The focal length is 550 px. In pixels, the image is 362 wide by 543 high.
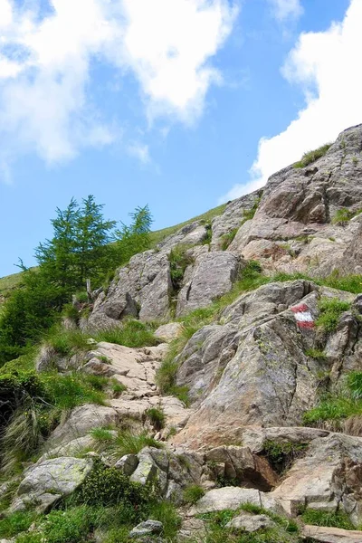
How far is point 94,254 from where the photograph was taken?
2873 cm

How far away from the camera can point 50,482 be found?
749 centimetres

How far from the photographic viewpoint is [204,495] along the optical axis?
7.23 metres

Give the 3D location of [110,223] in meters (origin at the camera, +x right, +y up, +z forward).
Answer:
(-3.80, 2.58, 30.09)

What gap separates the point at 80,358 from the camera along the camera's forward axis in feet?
44.7

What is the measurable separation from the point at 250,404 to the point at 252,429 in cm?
68

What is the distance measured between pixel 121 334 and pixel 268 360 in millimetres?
7416

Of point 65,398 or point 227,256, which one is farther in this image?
point 227,256

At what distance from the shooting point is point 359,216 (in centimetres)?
2067

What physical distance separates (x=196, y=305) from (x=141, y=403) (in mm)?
7401

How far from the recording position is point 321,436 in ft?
25.9

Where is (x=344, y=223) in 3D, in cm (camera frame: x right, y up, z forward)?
(607, 177, 2062)

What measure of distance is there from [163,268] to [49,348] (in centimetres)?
889

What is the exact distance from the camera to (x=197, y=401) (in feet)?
37.0

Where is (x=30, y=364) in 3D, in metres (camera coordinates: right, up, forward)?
(-3.94, -2.43, 14.52)

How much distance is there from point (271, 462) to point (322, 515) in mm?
1326

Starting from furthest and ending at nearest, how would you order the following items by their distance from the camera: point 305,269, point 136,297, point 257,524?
point 136,297
point 305,269
point 257,524

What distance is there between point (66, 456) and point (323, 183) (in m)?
17.9

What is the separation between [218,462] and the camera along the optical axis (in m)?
7.92

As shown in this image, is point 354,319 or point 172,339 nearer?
point 354,319

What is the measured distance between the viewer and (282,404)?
909 cm

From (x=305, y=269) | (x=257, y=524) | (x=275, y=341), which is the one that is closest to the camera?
(x=257, y=524)

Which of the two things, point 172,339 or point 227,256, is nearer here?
point 172,339
